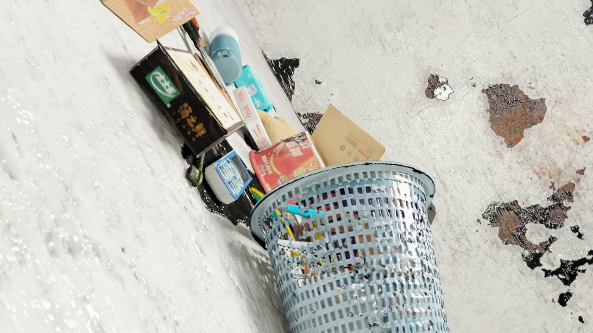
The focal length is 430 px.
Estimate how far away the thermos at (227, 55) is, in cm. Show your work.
Edges: (220, 26), (228, 85)
Real size across the line of sight ≈ 12.3 cm
Size in pixels = sqrt((228 - 220)^2 + (85 - 26)^2) = 60 px
Distance = focal length * real size / size in pixels = 430 * 12.3 / 60 = 88.2 cm
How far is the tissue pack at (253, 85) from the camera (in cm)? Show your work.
Edges: (242, 67), (271, 110)
Real size across the line of sight ≈ 12.4 cm
Size in pixels = sqrt((271 - 242)^2 + (110 - 67)^2) = 52 px
Distance = focal length * real size / size in pixels = 430 * 12.4 / 52 = 102.5 cm
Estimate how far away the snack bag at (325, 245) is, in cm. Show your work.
Edges: (329, 215), (329, 273)
Real size across the line of sight ≈ 10.7 cm
Size in pixels = 273 - 215 = 58 px
Distance = focal length * real size / size in pixels = 430 * 10.7 / 58 = 79.3 cm
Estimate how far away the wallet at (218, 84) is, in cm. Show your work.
Edges: (194, 53), (239, 114)
Real size across the line of sight ≈ 13.0 cm
Size in pixels = sqrt((239 - 194)^2 + (114 - 53)^2) = 76 px
Distance = focal length * real size / size in pixels = 430 * 13.0 / 76 = 73.6 cm
